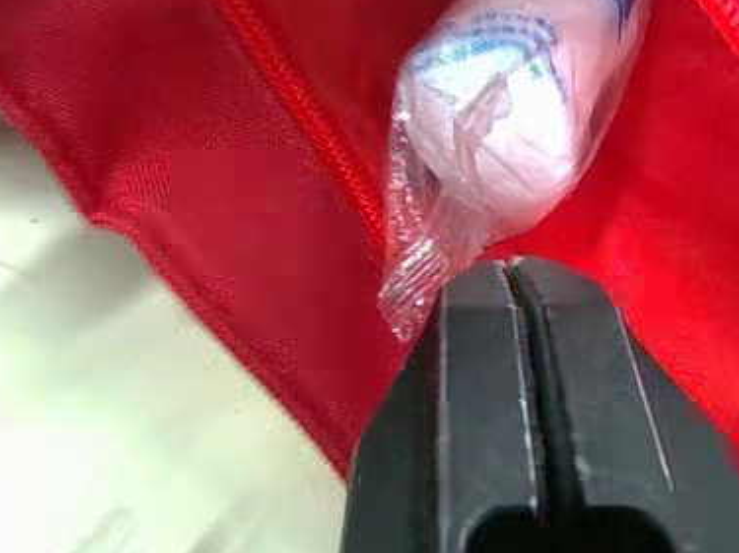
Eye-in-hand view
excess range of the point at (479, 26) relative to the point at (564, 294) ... 2.5 centimetres.
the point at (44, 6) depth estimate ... 13.3 centimetres.
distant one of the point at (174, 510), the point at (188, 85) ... The point at (188, 85).
